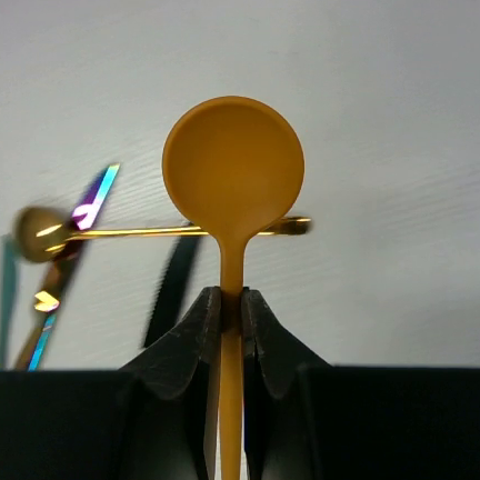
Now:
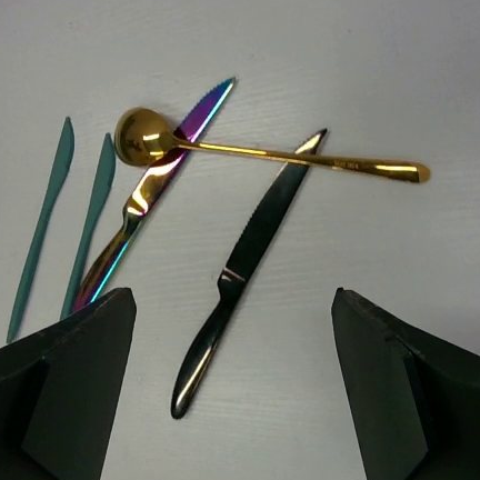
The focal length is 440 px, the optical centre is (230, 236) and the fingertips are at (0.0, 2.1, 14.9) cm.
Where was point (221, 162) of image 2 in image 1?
[119, 245]
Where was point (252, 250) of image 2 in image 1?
[165, 323]
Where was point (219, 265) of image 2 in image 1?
[138, 345]
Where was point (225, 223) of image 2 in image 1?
[135, 303]
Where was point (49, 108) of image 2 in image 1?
out of view
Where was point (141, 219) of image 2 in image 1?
[53, 313]
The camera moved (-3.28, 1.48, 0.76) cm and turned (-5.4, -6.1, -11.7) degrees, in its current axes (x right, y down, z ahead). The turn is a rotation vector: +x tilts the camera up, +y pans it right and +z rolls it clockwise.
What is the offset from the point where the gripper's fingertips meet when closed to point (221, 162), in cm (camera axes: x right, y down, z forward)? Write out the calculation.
Match in image 1: (119, 245)
Lens distortion: small
With the camera's turn undone = (119, 245) rotated by (5.4, 6.1, 11.7) degrees = (172, 186)
Disparity in x = 172 - 221 = -49 px
Pixels from centre = 172 - 230 = -58 px
Depth = (focal length × move right - pixels from centre × move ahead) / disparity = (440 × (-3.28) - (-58) × 0.76) / (-49) = (-1443.2 - (-44.08)) / (-49) = -1399.12 / (-49) = 28.6 cm
Right of the camera = (x - centre x) × depth / focal length = (221 - 230) × 28.6 / 440 = -0.6 cm
Down from the camera = (y - centre y) × depth / focal length = (162 - 236) × 28.6 / 440 = -4.8 cm
Offset = (right, down, depth) - fingertips = (-0.6, -4.8, 28.6) - (0.0, 2.1, 14.9) = (-0.6, -6.9, 13.7) cm
Would the fingertips close on that exact spot? no
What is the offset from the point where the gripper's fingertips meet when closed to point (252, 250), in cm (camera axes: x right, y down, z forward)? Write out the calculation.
Match in image 1: (165, 323)
Lens distortion: small
With the camera's turn undone = (165, 323) rotated by (5.4, 6.1, 11.7) degrees = (201, 270)
Disparity in x = 201 - 252 = -51 px
Pixels from centre = 201 - 230 = -29 px
Depth = (focal length × move right - pixels from centre × move ahead) / disparity = (440 × (-3.28) - (-29) × 0.76) / (-51) = (-1443.2 - (-22.04)) / (-51) = -1421.16 / (-51) = 27.9 cm
Right of the camera = (x - centre x) × depth / focal length = (252 - 230) × 27.9 / 440 = 1.4 cm
Down from the camera = (y - centre y) × depth / focal length = (250 - 236) × 27.9 / 440 = 0.9 cm
Offset = (right, down, depth) - fingertips = (1.4, 0.9, 27.9) - (0.0, 2.1, 14.9) = (1.4, -1.2, 13.0) cm
Would the fingertips close on that exact spot? no
